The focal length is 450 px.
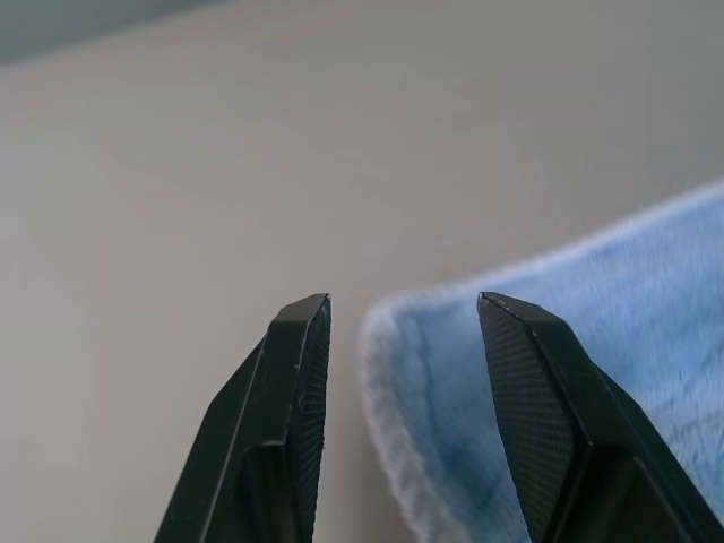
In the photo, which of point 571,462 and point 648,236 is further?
point 648,236

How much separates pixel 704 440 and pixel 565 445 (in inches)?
2.63

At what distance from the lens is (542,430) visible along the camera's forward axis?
0.222 ft

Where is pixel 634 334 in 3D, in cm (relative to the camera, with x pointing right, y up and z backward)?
(7.3, -1.6, -11.8)

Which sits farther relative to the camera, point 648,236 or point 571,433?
point 648,236

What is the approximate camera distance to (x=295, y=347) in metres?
0.072

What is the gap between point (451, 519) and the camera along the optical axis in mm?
92

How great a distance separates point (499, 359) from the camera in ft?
0.290

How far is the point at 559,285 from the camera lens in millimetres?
129

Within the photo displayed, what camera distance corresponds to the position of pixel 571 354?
7.0 centimetres

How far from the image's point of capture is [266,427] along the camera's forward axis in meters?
0.061

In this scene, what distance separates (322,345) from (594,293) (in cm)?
8.3

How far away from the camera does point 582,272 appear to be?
13.1 cm

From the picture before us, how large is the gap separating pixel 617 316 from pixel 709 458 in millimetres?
38

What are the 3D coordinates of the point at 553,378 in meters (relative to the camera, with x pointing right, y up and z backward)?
(0.028, -0.016, -0.066)

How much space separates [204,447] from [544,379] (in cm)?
5.0

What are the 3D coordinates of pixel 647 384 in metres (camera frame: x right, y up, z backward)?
(0.072, -0.028, -0.112)

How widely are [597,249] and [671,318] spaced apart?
2.8 centimetres

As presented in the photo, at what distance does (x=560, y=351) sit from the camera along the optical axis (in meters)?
0.070

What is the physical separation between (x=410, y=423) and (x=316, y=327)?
0.034 meters
